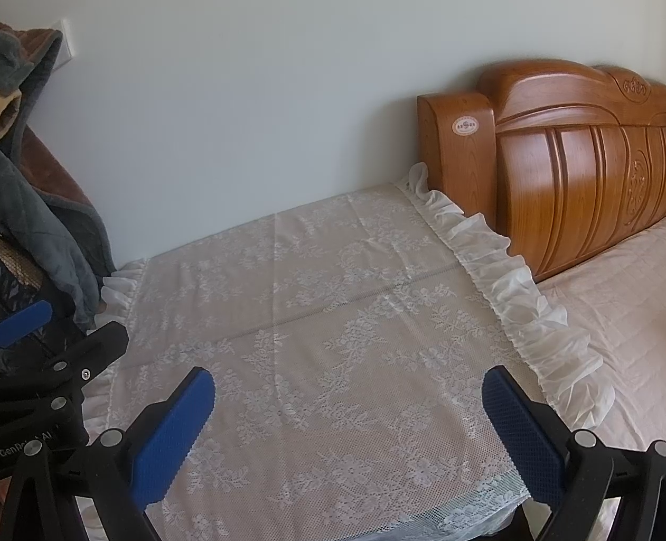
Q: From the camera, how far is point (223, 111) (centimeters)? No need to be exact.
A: 52 cm
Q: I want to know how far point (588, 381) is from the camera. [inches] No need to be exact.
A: 11 in
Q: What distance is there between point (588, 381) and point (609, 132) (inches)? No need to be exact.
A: 29 in
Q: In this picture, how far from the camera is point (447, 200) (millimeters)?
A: 581 mm
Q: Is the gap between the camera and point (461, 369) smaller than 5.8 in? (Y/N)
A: N
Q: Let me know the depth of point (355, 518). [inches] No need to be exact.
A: 10 in
